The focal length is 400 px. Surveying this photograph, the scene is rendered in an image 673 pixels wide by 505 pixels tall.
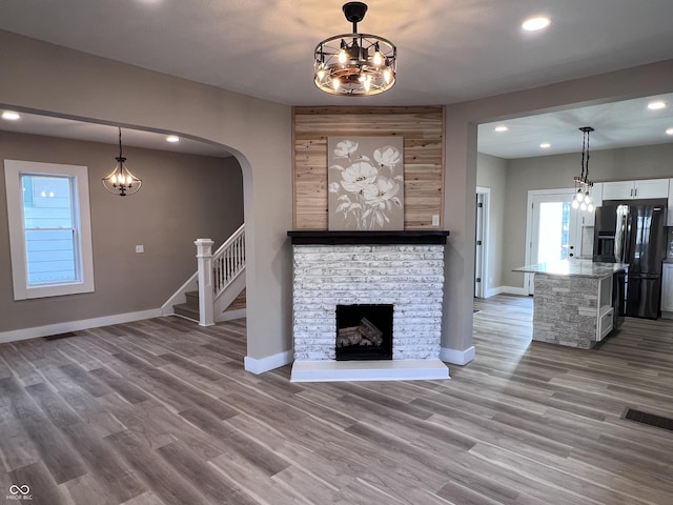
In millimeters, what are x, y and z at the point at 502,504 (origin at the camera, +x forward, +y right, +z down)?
(2121, 885, 1345)

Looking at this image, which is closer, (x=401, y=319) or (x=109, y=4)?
(x=109, y=4)

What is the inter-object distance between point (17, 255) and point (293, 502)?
16.6 feet

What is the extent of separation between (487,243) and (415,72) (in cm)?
531

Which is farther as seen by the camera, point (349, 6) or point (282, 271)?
point (282, 271)

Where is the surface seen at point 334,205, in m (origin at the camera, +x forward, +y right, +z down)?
(4.07, -0.02, -0.48)

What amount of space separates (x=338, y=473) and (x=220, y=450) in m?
0.82

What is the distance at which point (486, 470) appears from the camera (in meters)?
2.41

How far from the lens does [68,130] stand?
5023mm

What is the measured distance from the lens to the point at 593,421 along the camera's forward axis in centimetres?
300

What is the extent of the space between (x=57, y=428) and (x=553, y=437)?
360cm

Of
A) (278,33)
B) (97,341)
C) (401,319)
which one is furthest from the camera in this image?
(97,341)

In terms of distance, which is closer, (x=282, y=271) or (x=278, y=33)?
(x=278, y=33)

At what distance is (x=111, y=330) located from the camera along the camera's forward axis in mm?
5637

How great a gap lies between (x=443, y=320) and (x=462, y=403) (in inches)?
43.8

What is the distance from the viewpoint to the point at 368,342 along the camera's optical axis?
13.9 ft

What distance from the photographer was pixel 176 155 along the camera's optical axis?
6.60 meters

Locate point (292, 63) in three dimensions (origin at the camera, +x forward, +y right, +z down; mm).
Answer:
(2955, -325, -1405)

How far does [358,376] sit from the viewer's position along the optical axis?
3.81 m

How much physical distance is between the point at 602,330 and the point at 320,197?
3808 millimetres

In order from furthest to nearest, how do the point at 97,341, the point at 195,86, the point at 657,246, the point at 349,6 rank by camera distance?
the point at 657,246
the point at 97,341
the point at 195,86
the point at 349,6

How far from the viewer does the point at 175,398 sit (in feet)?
11.3

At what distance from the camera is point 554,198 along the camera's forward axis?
7516mm
